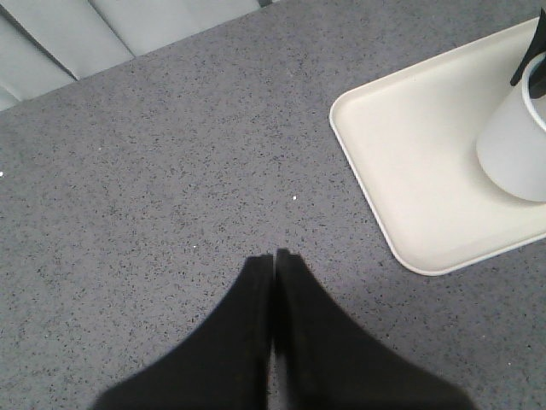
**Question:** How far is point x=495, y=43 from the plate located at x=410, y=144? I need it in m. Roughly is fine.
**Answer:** About 0.15 m.

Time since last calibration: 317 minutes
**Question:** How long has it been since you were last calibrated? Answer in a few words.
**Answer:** 317 minutes

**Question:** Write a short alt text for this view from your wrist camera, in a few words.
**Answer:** White cup on cream tray, speckled grey counter

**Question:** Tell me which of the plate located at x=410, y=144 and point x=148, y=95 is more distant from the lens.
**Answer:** Point x=148, y=95.

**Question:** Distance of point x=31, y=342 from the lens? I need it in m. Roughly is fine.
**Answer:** About 0.42 m.

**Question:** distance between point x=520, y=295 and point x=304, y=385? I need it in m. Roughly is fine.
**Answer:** About 0.34 m.

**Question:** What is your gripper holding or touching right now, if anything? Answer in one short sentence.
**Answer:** The gripper isn't holding or touching anything.

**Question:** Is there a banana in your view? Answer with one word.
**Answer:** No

